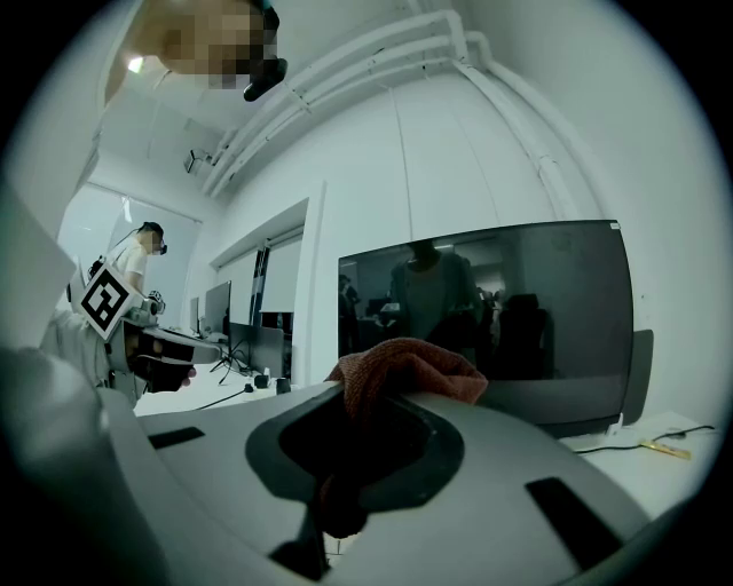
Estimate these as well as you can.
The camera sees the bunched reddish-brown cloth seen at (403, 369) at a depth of 0.09 m.
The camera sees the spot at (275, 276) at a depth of 1.29 m.
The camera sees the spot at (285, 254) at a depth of 1.26 m.
